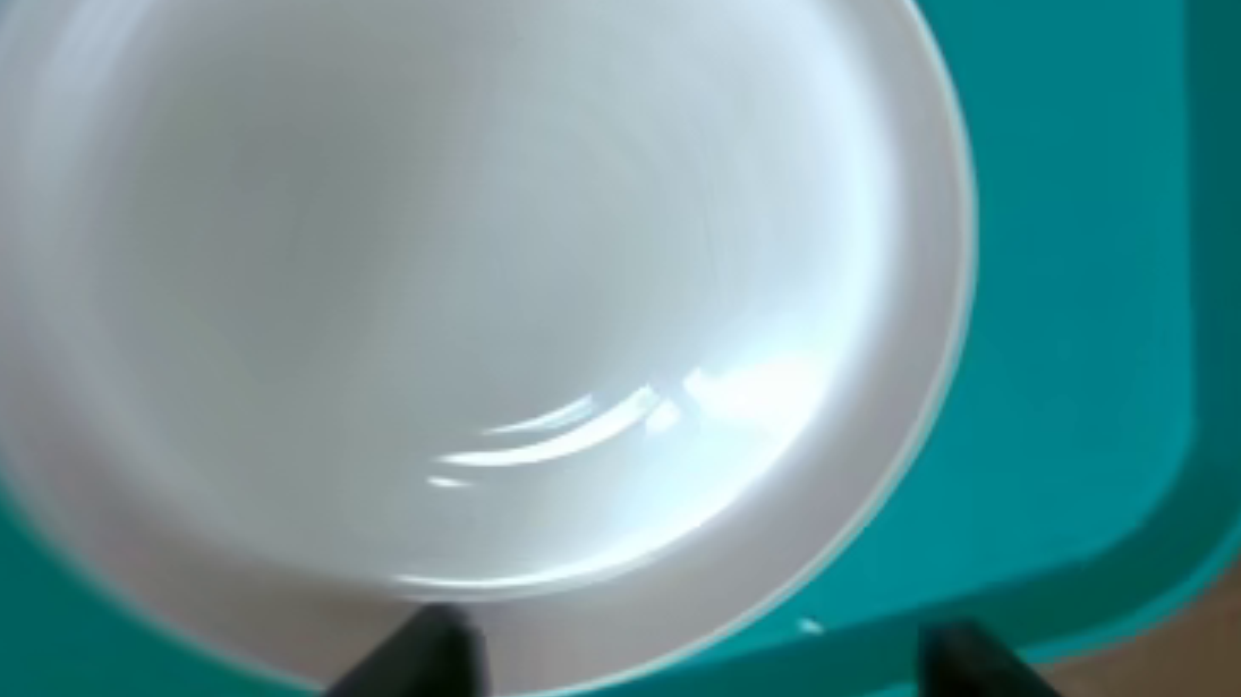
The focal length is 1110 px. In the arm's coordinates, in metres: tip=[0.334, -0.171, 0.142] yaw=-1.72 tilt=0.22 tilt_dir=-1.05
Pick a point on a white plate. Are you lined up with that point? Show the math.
White plate: at (447, 168)
Where the gripper would land: (577, 227)
Gap right in the picture ≈ -0.025 m
Gap up in the picture ≈ 0.013 m
Picture right, in the arm's axes = (cos(yaw), sin(yaw)) = (cos(-1.72), sin(-1.72)) = (-0.149, -0.989)
Picture up, in the arm's axes = (-sin(yaw), cos(yaw)) = (0.989, -0.149)
Move = gap right × picture right + gap up × picture up = -0.025 × (-0.149, -0.989) + 0.013 × (0.989, -0.149) = (0.017, 0.023) m
Goal = tip + move = (0.334, -0.171) + (0.017, 0.023) = (0.351, -0.148) m
Length of the move = √(0.017² + 0.023²) = 0.029 m
Lined up (within 0.02 m)? 0.029 ≥ 0.02, so no
